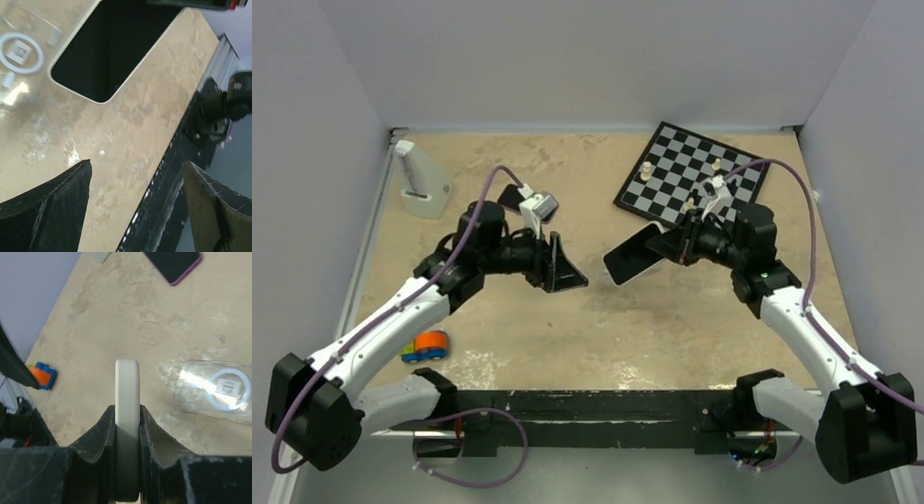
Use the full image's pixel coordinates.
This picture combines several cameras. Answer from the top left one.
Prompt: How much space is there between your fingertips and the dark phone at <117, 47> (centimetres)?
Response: 11.4

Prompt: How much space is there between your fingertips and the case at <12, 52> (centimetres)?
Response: 26.0

